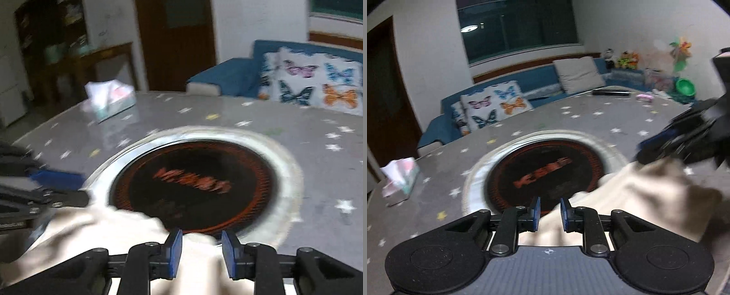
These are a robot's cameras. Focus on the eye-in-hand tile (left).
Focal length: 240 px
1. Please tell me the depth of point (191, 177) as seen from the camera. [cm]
Estimated at 33.8 centimeters.
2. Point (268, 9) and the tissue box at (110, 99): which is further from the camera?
point (268, 9)
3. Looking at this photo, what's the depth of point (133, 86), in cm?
About 275.4 centimeters.
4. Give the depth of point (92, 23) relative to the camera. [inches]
The depth is 101.7 inches.
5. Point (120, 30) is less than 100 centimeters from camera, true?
No
